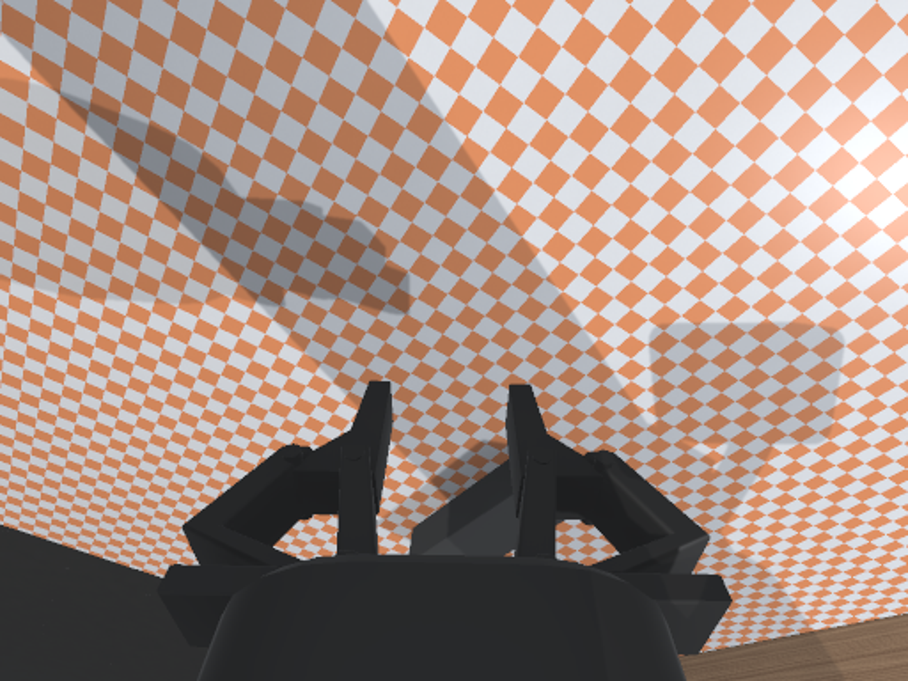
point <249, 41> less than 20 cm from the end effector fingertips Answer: Yes.
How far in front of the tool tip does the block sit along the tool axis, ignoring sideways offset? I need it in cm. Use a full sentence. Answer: The gripper's remaining advance to be level with the block is 2.6 cm.
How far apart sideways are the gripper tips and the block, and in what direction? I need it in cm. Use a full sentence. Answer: Compared with the fingertips, the block sits off to the side by 1.0 cm right.
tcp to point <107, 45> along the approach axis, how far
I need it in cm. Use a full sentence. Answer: To be level with point <107, 45>, the gripper must still advance 4.6 cm.
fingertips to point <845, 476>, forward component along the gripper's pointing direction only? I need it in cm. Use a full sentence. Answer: The forward offset of point <845, 476> from the gripper's fingertips along the gripper's pointing direction is 3.6 cm.
